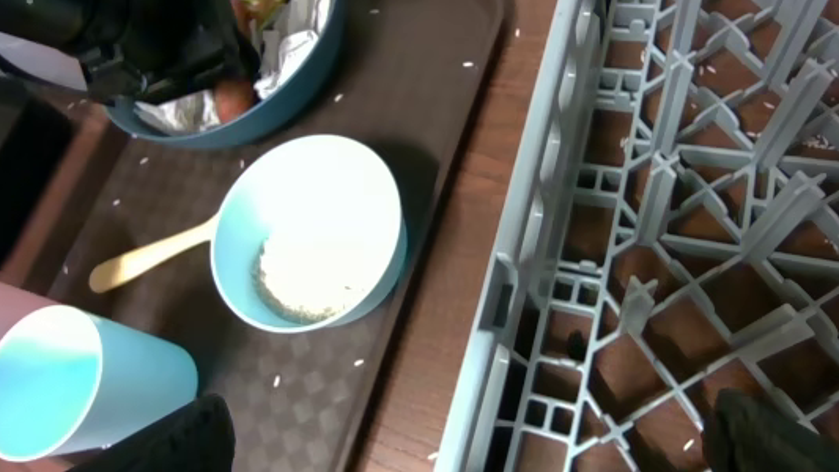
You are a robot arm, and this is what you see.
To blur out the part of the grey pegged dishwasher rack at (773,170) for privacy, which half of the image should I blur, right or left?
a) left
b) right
b
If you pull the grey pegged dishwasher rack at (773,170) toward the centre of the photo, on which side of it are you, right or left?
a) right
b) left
b
